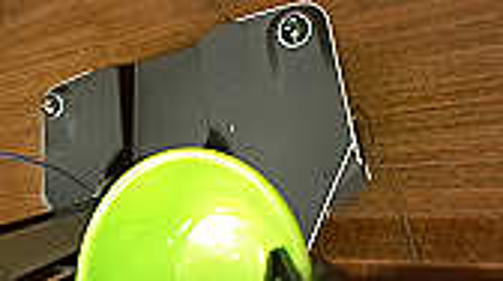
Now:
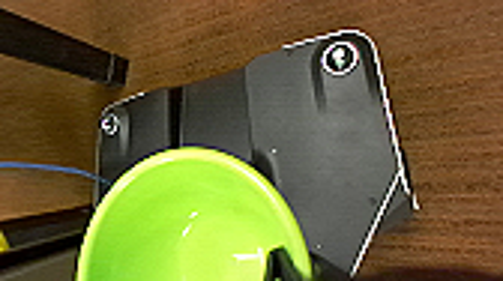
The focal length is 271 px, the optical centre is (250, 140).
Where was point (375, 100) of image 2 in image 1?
[330, 73]
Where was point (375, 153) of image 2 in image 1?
[329, 127]
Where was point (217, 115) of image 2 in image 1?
[172, 93]
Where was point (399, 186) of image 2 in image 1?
[351, 159]
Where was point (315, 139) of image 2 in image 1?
[272, 114]
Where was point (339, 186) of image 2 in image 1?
[296, 161]
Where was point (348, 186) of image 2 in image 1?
[304, 160]
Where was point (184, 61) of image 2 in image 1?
[136, 37]
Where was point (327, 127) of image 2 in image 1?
[283, 102]
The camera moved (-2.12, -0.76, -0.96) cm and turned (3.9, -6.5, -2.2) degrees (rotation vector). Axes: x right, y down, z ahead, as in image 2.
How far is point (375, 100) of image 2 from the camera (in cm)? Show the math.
In image 1: (330, 73)
Lens distortion: small
With the camera's turn undone = (330, 73) rotated by (-3.9, 6.5, 2.2) degrees = (366, 94)
Shift in x = 366 - 375 = -9 px, too small to triangulate
Depth by eye: about 41.6 cm
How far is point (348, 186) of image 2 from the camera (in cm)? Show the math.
In image 1: (304, 160)
Lens distortion: small
With the camera's turn undone = (304, 160) rotated by (-3.9, 6.5, 2.2) degrees = (336, 182)
Shift in x = 336 - 348 = -12 px
Pixels from centre = 336 - 250 = 86 px
Depth = (focal length * move right - pixels from centre * move ahead) / shift = (271 * (-2.12) - 86 * (-0.96)) / (-12) = (-574.52 - (-82.56)) / (-12) = -491.96 / (-12) = 41.0 cm
